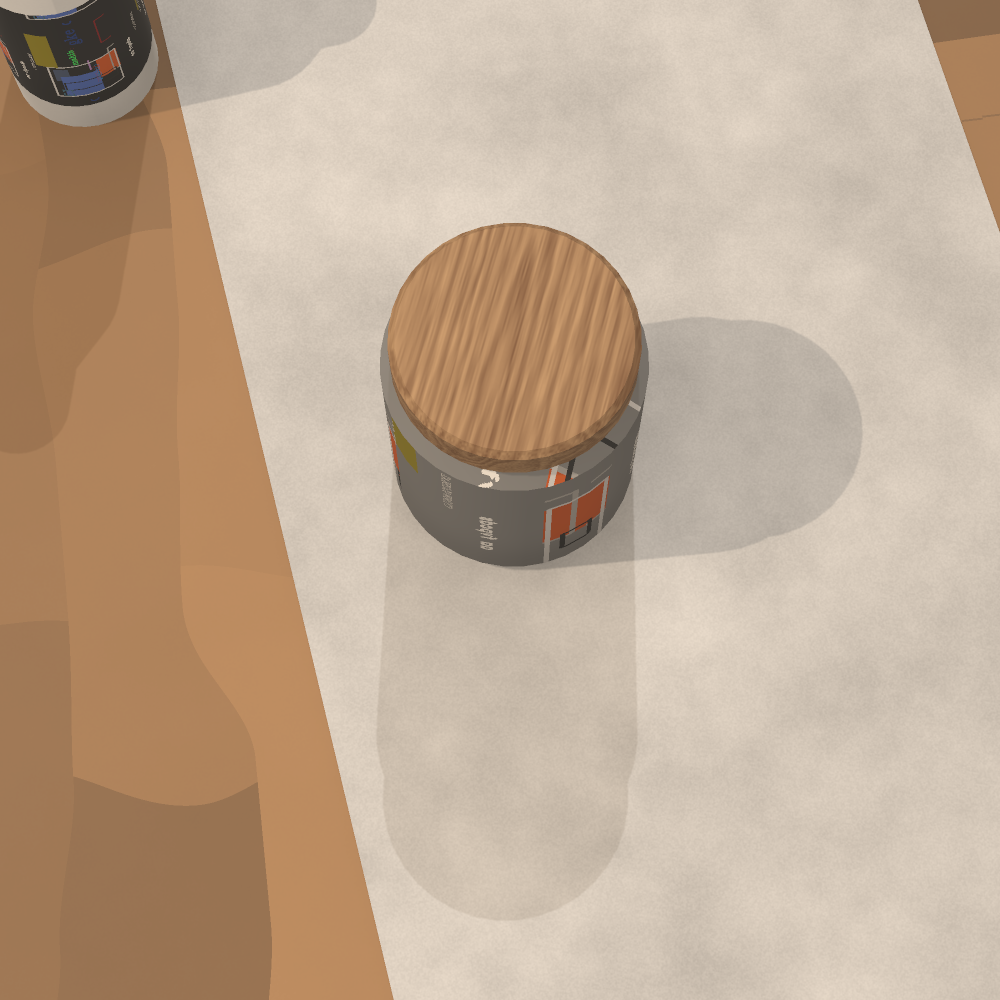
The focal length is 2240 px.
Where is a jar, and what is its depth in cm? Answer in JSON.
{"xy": [514, 392], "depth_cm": 61.8}
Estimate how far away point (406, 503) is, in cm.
71.1
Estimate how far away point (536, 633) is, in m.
0.70
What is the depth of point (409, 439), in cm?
63.4
